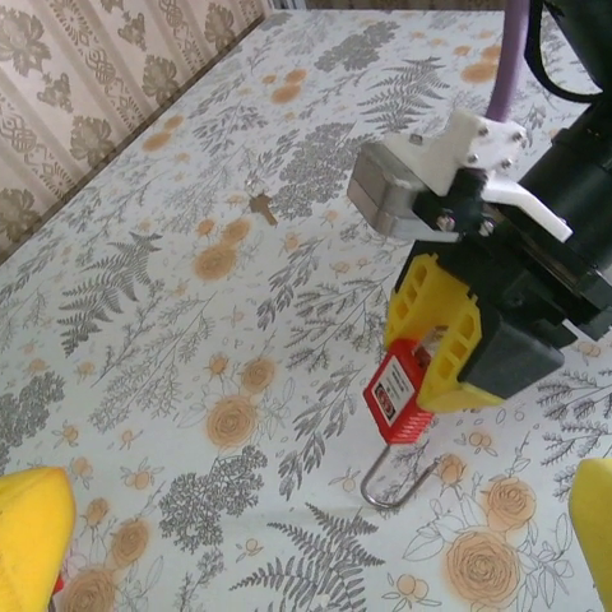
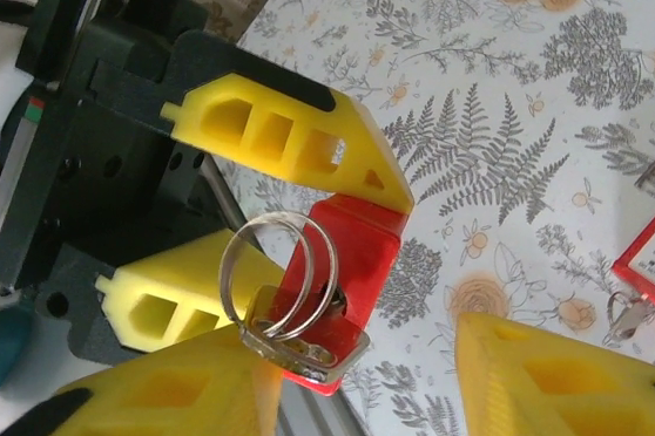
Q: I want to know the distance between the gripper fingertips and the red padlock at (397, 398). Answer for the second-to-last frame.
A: Around 179 millimeters to the red padlock at (397, 398).
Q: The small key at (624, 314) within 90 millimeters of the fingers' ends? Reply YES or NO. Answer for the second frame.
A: NO
